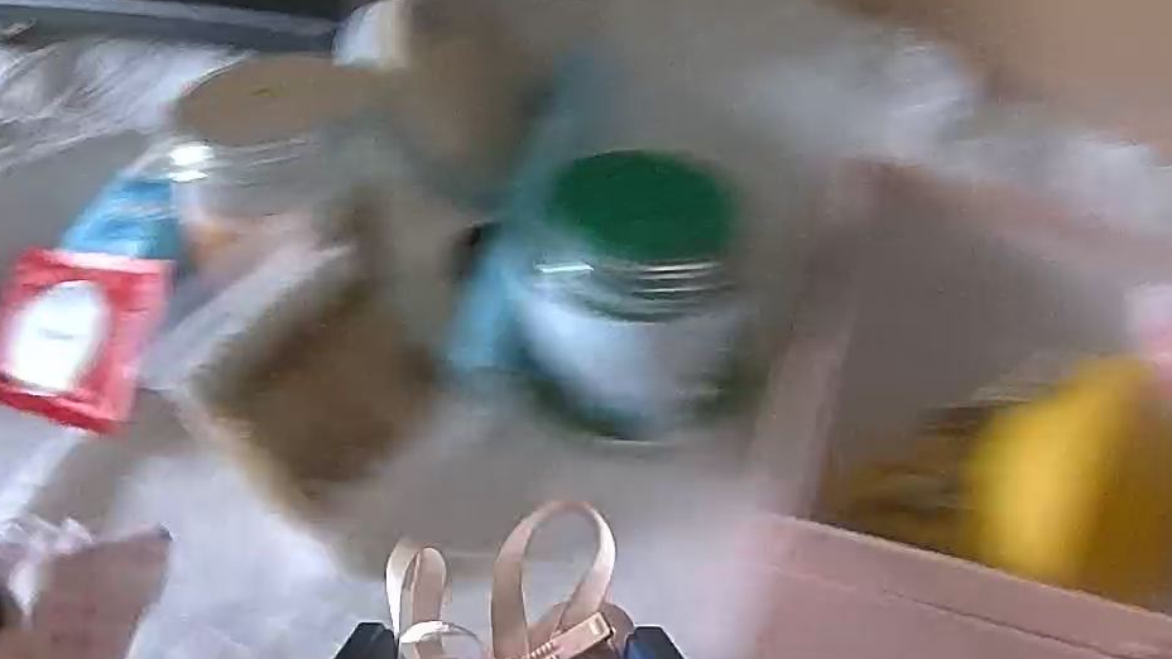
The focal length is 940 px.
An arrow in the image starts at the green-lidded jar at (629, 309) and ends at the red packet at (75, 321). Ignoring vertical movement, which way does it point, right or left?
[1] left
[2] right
1
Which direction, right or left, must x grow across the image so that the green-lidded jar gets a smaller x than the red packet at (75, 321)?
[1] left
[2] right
1
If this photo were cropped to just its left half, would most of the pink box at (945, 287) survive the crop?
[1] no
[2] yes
1
